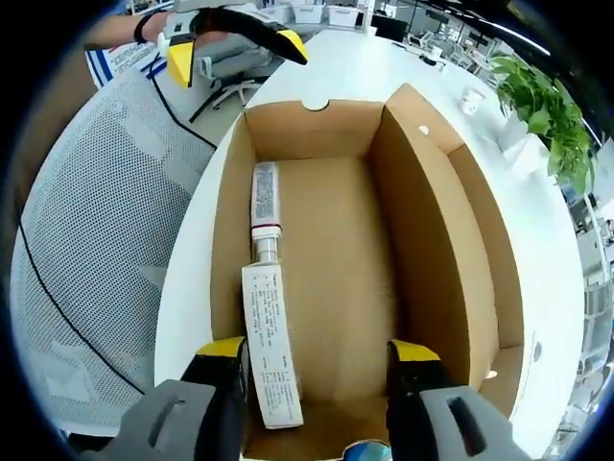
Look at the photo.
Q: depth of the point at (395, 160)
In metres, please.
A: about 0.178 metres
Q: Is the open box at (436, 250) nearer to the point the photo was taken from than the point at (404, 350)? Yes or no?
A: no
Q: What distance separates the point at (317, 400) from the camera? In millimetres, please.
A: about 151 millimetres
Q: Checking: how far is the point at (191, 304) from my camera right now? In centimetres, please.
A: about 17.7 centimetres
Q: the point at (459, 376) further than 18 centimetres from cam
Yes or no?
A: no
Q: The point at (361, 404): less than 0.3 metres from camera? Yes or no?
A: yes
